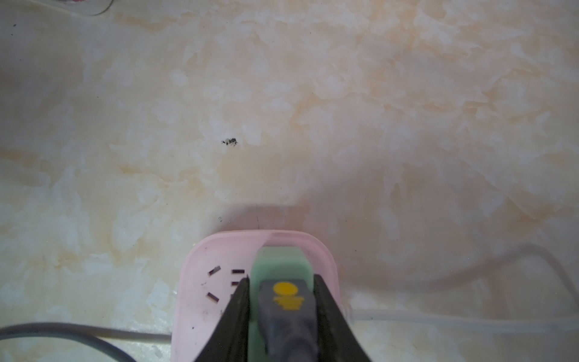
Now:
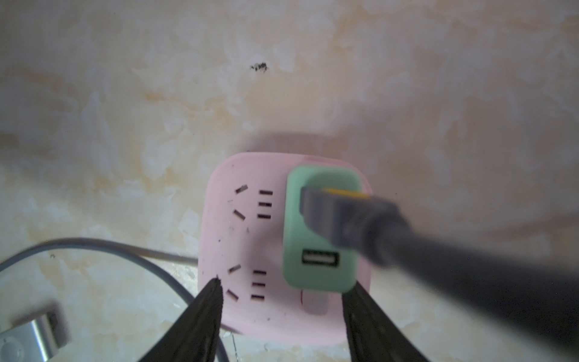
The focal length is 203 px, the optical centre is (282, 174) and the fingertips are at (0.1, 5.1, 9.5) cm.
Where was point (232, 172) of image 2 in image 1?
[205, 254]
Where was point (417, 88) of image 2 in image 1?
[363, 157]
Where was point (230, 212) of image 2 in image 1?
[204, 295]
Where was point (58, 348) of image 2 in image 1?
out of view
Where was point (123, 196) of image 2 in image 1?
[89, 271]
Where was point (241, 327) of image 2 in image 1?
out of view
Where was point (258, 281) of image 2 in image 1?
out of view
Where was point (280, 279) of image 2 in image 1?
out of view
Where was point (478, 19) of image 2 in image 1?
[403, 103]
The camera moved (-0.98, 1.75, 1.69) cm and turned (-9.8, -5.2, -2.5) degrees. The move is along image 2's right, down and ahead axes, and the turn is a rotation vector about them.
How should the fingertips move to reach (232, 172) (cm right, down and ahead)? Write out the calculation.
Match in image 1: (205, 254)
Lens distortion: small, but non-square pixels can throw off triangulation
Estimated depth ~ 11.6 cm
Right of the camera = (x - centre x) * depth / focal length = (232 - 282) * 11.6 / 203 = -2.9 cm
Down from the camera = (y - centre y) * depth / focal length = (172 - 174) * 11.6 / 203 = -0.1 cm
Offset = (right, down, depth) - fingertips = (-2.9, -0.1, 11.6) - (0.1, 5.1, 9.5) = (-3.0, -5.2, 2.1) cm
If I closed now, would that point be between the fingertips? no
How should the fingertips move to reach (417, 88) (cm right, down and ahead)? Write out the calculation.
Match in image 1: (363, 157)
Lens distortion: small, but non-square pixels can throw off triangulation
Estimated depth ~ 13.9 cm
Right of the camera ~ 9.3 cm
Down from the camera ~ -5.5 cm
Offset = (right, down, depth) - fingertips = (9.3, -5.5, 13.9) - (0.1, 5.1, 9.5) = (9.2, -10.6, 4.4) cm
If I closed now, would that point be between the fingertips? no
